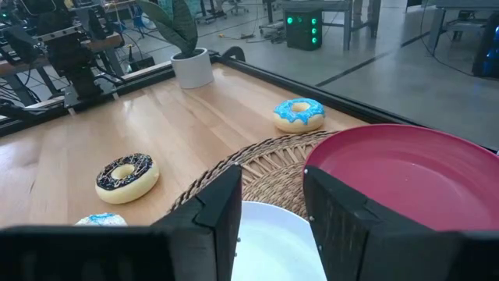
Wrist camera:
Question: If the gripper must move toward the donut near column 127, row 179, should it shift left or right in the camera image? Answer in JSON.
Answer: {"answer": "left"}

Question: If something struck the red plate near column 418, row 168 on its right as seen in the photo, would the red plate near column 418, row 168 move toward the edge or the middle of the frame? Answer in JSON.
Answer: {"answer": "the middle"}

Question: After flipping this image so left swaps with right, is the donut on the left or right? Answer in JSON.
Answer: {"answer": "right"}

